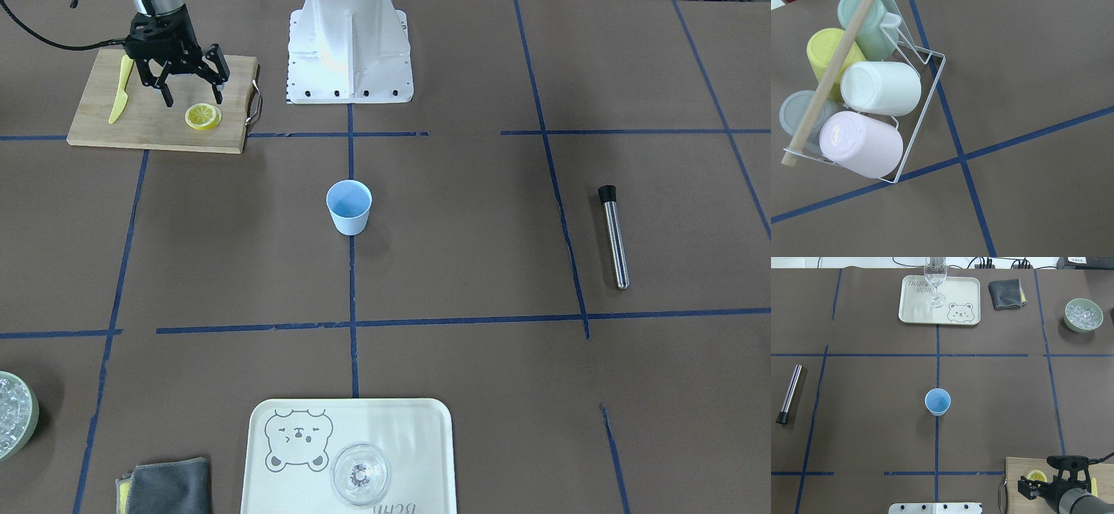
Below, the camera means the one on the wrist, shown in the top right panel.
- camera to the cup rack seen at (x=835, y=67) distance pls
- It's about 330 mm away.
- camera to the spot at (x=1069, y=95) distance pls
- It's about 450 mm away.
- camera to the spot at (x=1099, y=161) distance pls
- It's about 421 mm away.
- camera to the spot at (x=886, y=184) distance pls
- It's about 460 mm away.
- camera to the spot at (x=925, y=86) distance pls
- It's about 488 mm away.
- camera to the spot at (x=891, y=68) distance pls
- It's about 352 mm away.
